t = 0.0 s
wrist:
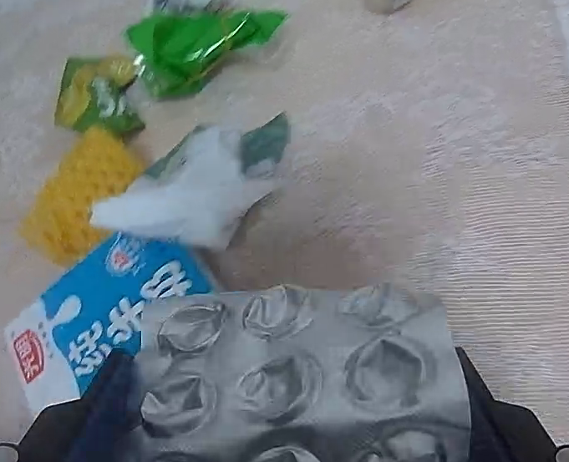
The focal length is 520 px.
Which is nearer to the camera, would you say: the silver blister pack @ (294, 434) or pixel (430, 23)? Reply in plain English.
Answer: Of the silver blister pack @ (294, 434) and pixel (430, 23), nearest the camera position is the silver blister pack @ (294, 434).
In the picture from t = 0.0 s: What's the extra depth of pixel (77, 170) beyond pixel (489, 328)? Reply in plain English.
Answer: The difference in camera distance, pixel (77, 170) minus pixel (489, 328), is 0.043 metres.
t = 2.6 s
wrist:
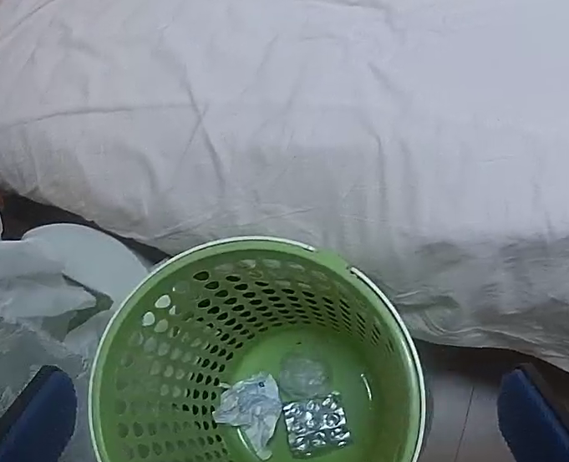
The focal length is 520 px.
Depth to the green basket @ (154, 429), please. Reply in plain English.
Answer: From where the picture was taken, the green basket @ (154, 429) is about 0.456 metres away.
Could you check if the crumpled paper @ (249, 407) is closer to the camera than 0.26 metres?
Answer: Nope
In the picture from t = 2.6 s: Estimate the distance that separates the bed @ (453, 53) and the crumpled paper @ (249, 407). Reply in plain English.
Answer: The vector from the bed @ (453, 53) to the crumpled paper @ (249, 407) has a length of 0.459 metres.
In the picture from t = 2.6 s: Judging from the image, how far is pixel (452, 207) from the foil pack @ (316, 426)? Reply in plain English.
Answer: The straight-line distance between pixel (452, 207) and the foil pack @ (316, 426) is 0.318 metres.
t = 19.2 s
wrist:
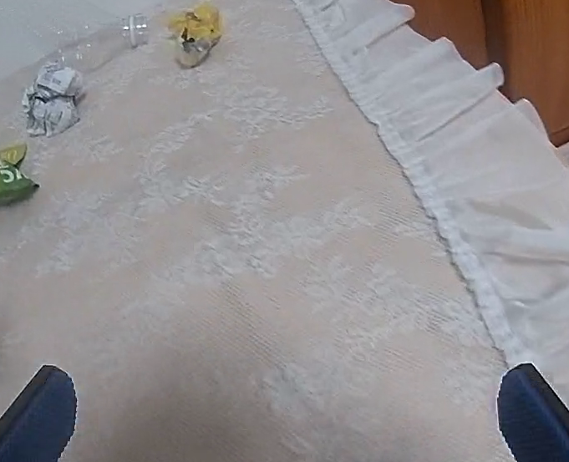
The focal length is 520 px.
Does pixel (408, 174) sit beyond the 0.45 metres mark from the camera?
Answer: Nope
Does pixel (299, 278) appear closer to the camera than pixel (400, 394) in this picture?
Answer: Nope
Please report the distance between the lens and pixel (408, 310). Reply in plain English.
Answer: The depth of pixel (408, 310) is 0.260 metres.
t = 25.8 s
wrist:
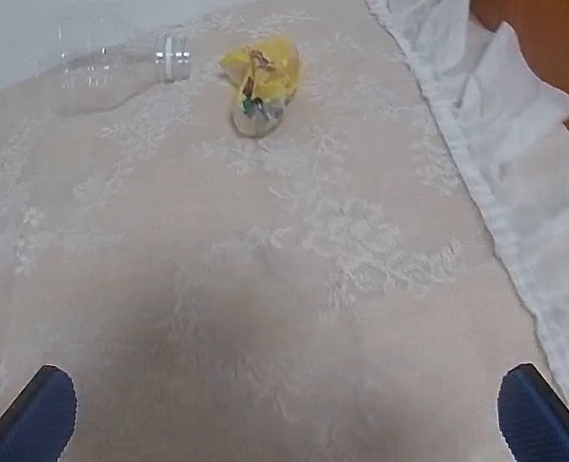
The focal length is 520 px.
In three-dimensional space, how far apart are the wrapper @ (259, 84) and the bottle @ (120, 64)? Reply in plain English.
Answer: Between the wrapper @ (259, 84) and the bottle @ (120, 64), the distance is 0.159 metres.
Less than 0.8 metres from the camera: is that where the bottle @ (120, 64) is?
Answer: Yep
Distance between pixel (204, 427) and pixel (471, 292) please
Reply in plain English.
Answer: The real-world distance between pixel (204, 427) and pixel (471, 292) is approximately 0.140 metres.
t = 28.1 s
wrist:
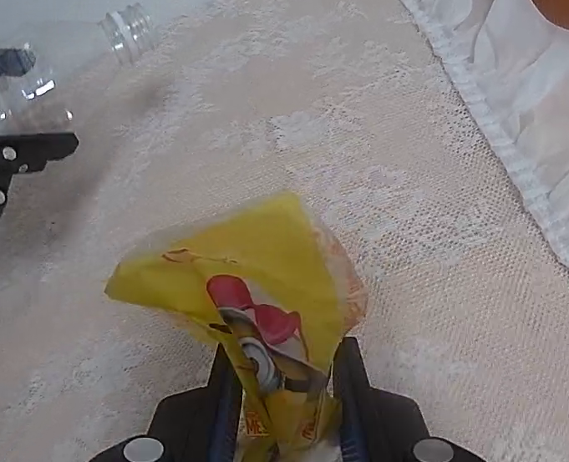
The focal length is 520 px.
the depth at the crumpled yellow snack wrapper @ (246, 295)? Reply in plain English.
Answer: The camera sees the crumpled yellow snack wrapper @ (246, 295) at a depth of 0.106 metres.
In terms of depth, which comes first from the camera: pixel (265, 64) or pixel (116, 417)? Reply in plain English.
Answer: Of pixel (265, 64) and pixel (116, 417), the camera is closer to pixel (116, 417).
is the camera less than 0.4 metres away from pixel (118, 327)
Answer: Yep
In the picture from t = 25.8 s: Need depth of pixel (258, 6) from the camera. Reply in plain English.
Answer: The depth at pixel (258, 6) is 0.404 metres.
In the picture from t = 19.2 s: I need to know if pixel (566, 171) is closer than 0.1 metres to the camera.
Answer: Nope
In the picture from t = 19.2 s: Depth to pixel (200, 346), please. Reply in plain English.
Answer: Measured from the camera, pixel (200, 346) is 0.278 metres away.
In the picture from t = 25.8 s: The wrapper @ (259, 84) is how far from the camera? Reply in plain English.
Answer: From where the picture was taken, the wrapper @ (259, 84) is about 0.296 metres away.
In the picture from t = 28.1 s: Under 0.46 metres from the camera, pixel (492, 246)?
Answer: Yep
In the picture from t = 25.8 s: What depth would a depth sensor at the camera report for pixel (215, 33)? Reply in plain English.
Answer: Pixel (215, 33) lies at roughly 0.390 metres from the camera.
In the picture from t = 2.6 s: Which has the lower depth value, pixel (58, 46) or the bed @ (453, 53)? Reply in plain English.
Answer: The nearer to the camera, of pixel (58, 46) and the bed @ (453, 53), is the bed @ (453, 53).
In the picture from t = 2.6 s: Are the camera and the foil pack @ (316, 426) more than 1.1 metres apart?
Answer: Nope
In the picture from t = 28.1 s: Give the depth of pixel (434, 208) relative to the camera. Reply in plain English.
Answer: Relative to the camera, pixel (434, 208) sits at a depth of 0.240 metres.
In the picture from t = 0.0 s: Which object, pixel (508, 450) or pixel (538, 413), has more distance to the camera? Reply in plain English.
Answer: Of pixel (508, 450) and pixel (538, 413), the one with the larger depth is pixel (538, 413).
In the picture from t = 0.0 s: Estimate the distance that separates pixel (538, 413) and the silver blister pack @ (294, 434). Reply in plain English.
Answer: The vector from pixel (538, 413) to the silver blister pack @ (294, 434) has a length of 0.138 metres.
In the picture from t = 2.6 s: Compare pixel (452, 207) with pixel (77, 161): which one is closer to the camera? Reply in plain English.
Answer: Weighing pixel (452, 207) against pixel (77, 161) for camera distance, the nearer is pixel (452, 207).
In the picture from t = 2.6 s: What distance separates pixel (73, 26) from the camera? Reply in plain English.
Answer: Along the camera's viewing axis, pixel (73, 26) is 0.589 metres out.
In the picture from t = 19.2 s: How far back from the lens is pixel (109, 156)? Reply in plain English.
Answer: The image puts pixel (109, 156) at a depth of 0.403 metres.
